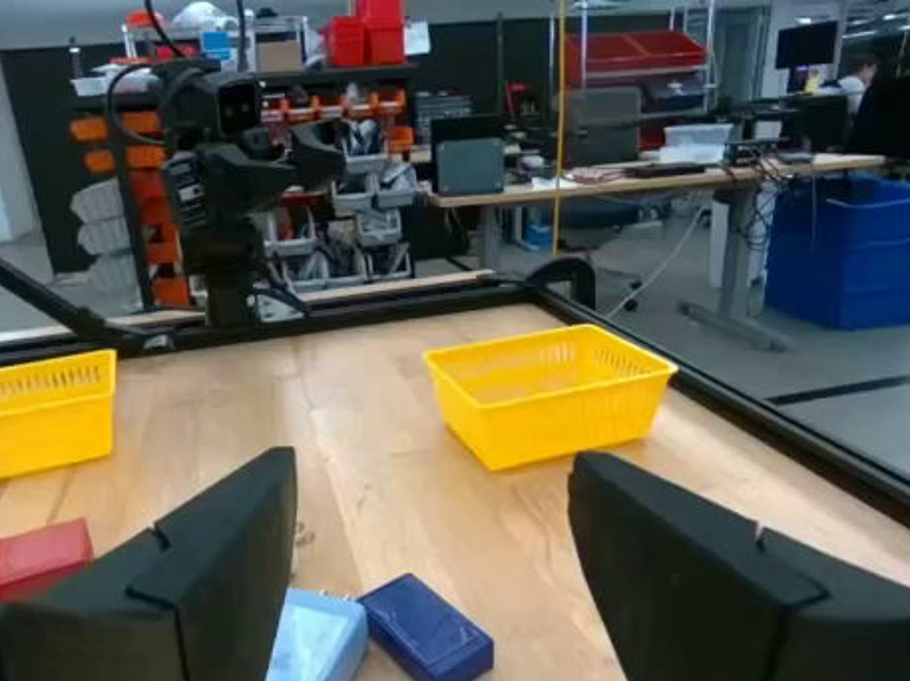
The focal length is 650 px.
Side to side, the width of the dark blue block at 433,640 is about 3.5 centimetres.
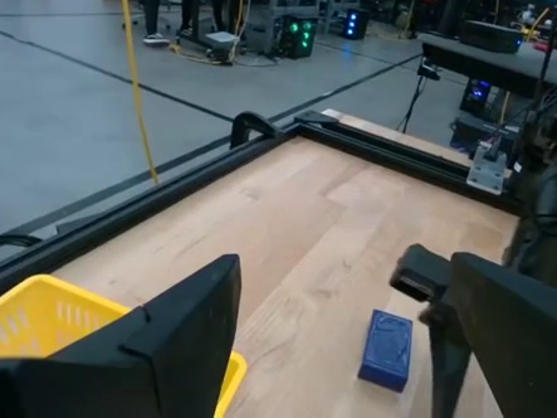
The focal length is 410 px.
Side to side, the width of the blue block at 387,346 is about 3.3 centimetres.
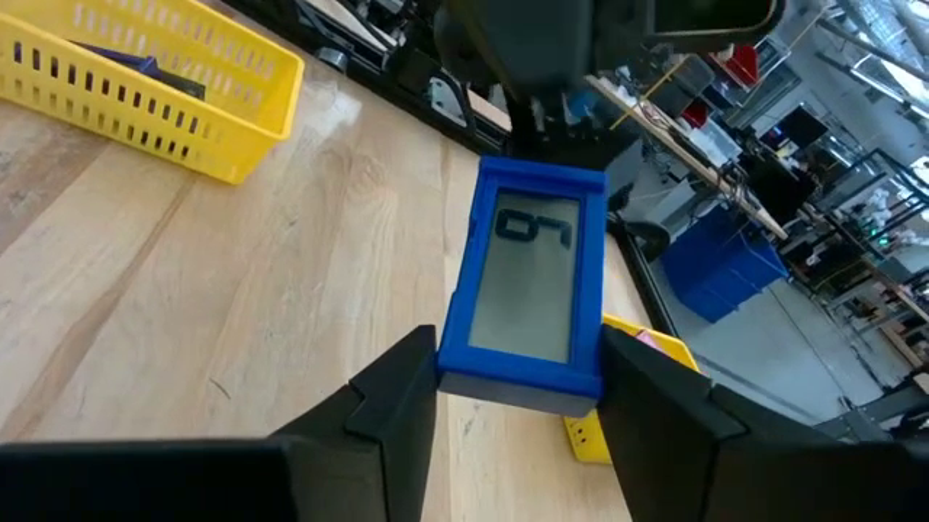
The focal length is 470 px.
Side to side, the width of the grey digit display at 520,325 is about 2.1 centimetres.
